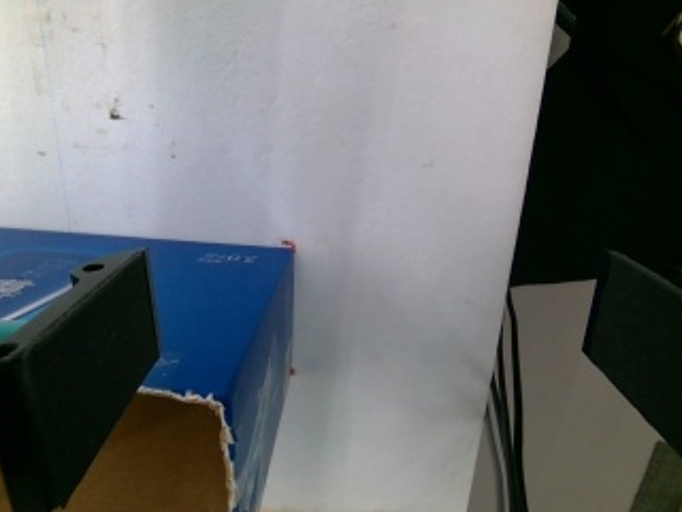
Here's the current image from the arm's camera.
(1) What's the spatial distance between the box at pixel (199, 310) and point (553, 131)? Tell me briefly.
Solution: Around 32.2 centimeters, point to point.
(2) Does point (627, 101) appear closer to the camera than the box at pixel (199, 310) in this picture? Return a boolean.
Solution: False
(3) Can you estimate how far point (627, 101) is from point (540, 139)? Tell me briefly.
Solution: Somewhere around 6.7 centimeters.
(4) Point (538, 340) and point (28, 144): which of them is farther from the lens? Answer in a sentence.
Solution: It would be point (538, 340).
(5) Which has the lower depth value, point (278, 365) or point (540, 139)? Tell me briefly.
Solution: Should be point (278, 365).
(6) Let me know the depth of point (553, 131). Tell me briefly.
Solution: 38.4 centimeters from the camera.
